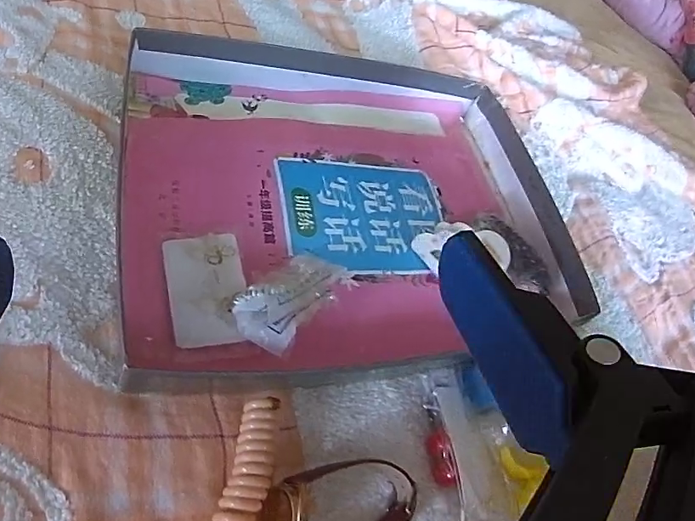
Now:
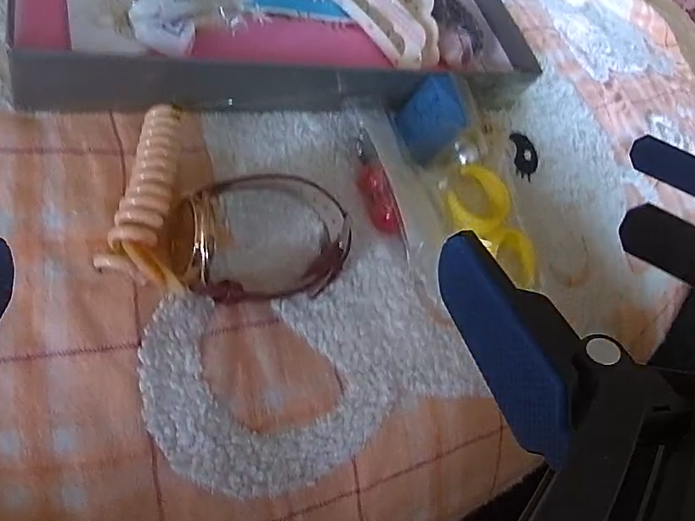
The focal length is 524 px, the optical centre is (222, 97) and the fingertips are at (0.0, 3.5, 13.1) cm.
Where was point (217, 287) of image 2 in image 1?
out of view
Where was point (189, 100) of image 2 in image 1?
[284, 387]
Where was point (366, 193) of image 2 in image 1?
[432, 454]
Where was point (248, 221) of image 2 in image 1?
[329, 491]
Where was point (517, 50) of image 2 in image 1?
[579, 287]
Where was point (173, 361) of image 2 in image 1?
out of view
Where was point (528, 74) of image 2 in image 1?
[587, 314]
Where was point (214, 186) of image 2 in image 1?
[304, 473]
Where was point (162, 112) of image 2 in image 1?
[261, 407]
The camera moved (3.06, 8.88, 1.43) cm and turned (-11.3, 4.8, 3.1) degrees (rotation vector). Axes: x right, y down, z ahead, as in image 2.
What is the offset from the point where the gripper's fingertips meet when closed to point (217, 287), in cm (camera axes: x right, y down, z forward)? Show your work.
Same point in image 1: out of view, so can't triangulate
Depth by eye ≈ 17.9 cm
Right of the camera ≈ -0.2 cm
Down from the camera ≈ 6.8 cm
Offset = (right, down, depth) - fingertips = (-0.2, 6.8, 17.9) - (0.0, 3.5, 13.1) = (-0.2, 3.3, 4.8) cm
Is that point where the fingertips would close? no
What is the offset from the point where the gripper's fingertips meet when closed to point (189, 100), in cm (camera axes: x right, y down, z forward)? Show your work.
Same point in image 1: (284, 387)
Lens distortion: too large to triangulate
Depth by eye ≈ 22.9 cm
Right of the camera = (x - centre x) × depth / focal length = (189 - 222) × 22.9 / 524 = -1.4 cm
Down from the camera = (y - centre y) × depth / focal length = (100 - 97) × 22.9 / 524 = 0.1 cm
Offset = (right, down, depth) - fingertips = (-1.4, 0.1, 22.9) - (0.0, 3.5, 13.1) = (-1.4, -3.4, 9.8) cm
Is that point where the fingertips would close? no
